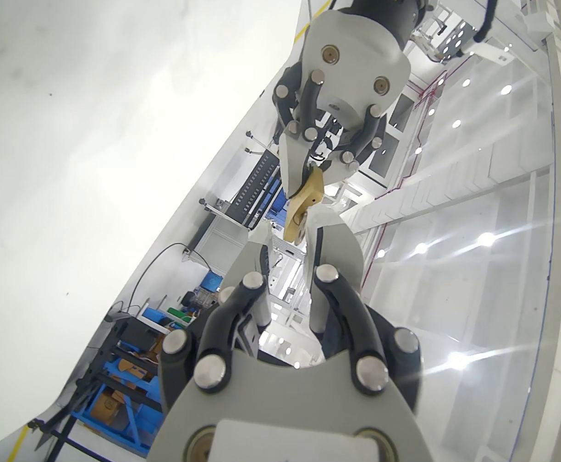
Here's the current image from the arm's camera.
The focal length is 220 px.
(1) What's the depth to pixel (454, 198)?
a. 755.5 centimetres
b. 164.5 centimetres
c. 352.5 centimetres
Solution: c
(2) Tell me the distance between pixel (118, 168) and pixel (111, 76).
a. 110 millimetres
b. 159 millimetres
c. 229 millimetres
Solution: a
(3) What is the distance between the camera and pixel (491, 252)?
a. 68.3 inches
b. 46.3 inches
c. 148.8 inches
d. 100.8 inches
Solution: d
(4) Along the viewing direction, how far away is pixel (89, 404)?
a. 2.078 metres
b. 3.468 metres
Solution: a
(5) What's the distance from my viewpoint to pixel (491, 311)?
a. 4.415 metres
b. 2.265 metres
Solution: b
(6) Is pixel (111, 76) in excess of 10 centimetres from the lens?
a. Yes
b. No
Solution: a
